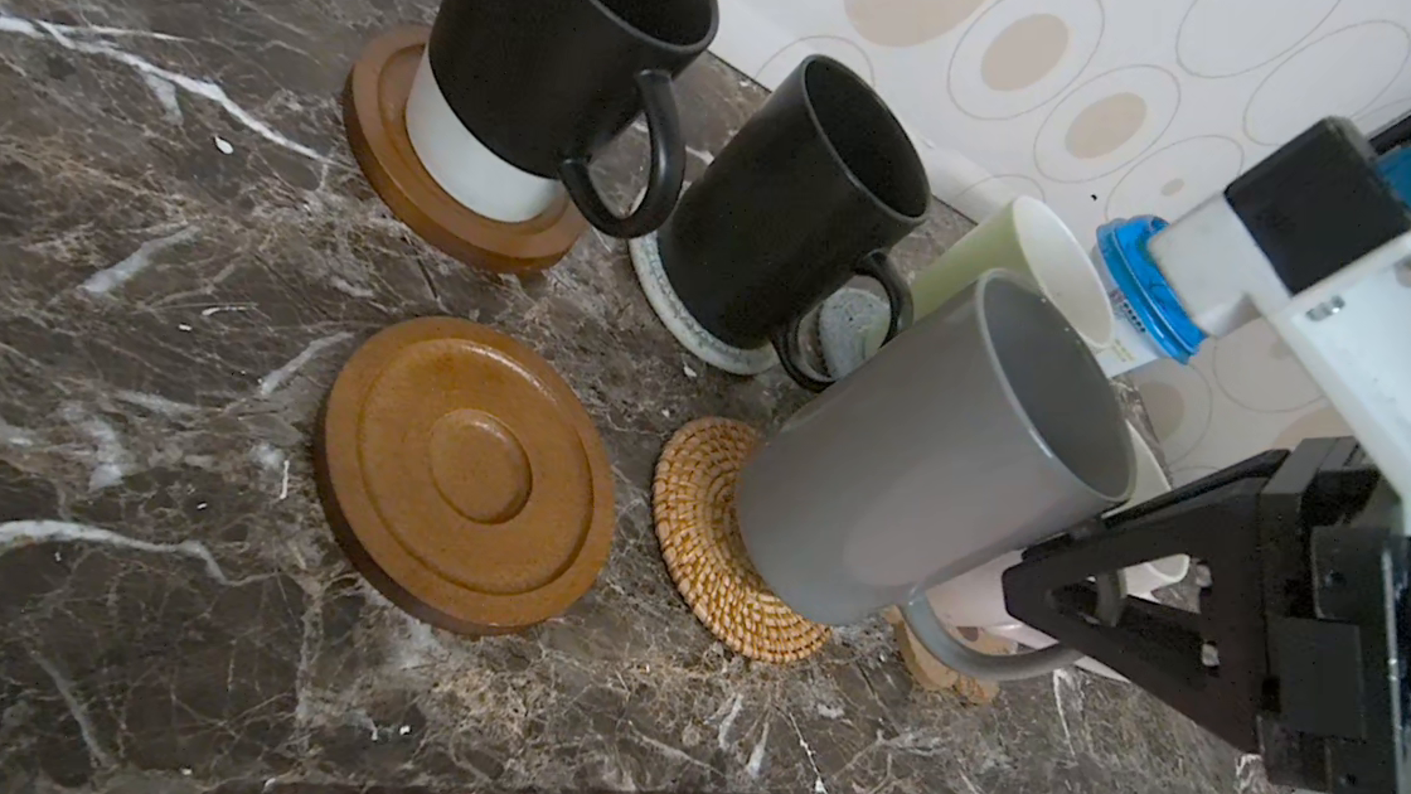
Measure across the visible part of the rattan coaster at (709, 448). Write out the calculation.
Physical span ≈ 10.0 cm
Opposite edges: (687, 425), (771, 662)
Span in pixels = √((771 − 687)² + (662 − 425)²) = 251 px
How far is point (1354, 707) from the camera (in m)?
0.193
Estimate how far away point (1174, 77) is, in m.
0.634
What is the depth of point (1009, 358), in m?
0.302
